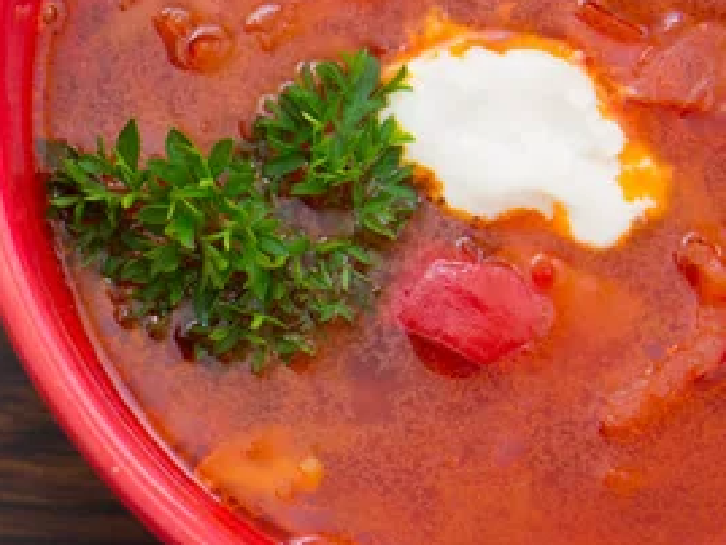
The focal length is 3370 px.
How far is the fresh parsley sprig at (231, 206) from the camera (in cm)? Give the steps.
Opposite edges: (45, 200), (408, 88)
True size: about 4.9 cm
Size in pixels = sqrt((408 - 45)^2 + (200 - 88)^2) = 380 px
Depth = focal length * true size / size in pixels = 3370 * 4.9 / 380 = 43.5 cm
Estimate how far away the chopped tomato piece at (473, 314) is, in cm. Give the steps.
Opposite edges: (395, 313), (553, 313)
True size: about 2.0 cm
Size in pixels = 553 - 395 = 158 px
Depth = focal length * true size / size in pixels = 3370 * 2.0 / 158 = 42.7 cm
